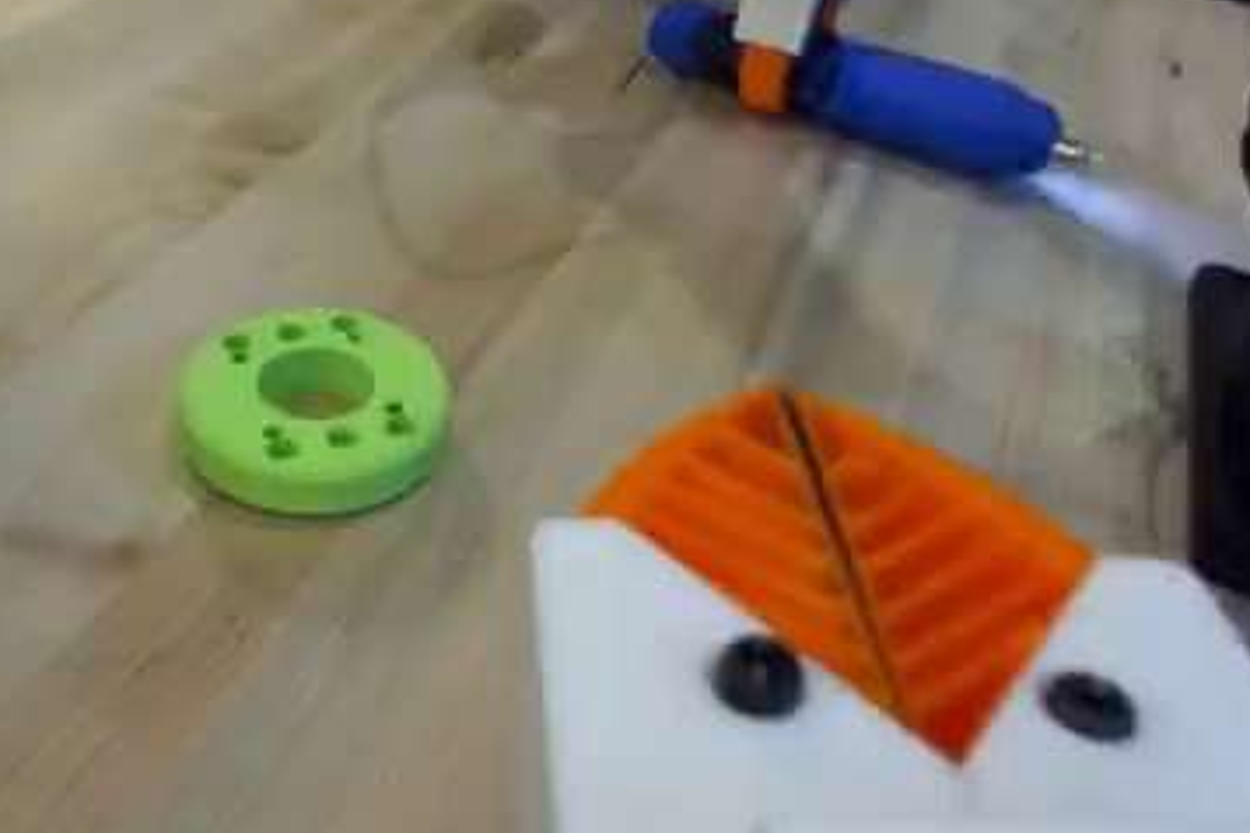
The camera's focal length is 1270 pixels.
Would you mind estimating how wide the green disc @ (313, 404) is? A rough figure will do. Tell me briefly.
Somewhere near 86 millimeters.
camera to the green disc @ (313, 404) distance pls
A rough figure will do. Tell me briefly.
Roughly 429 millimeters.
